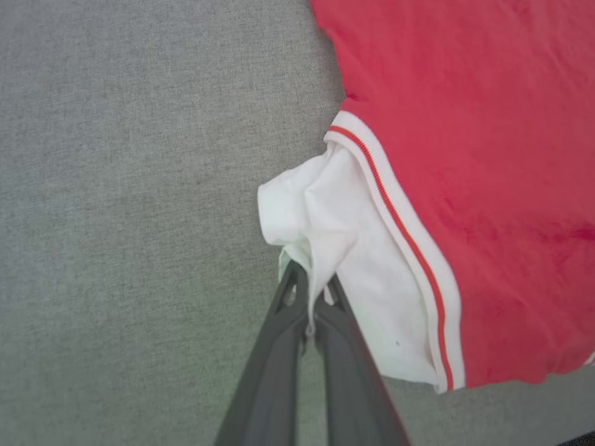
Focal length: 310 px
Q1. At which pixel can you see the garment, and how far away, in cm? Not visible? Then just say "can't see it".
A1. [509, 155], 16.3 centimeters

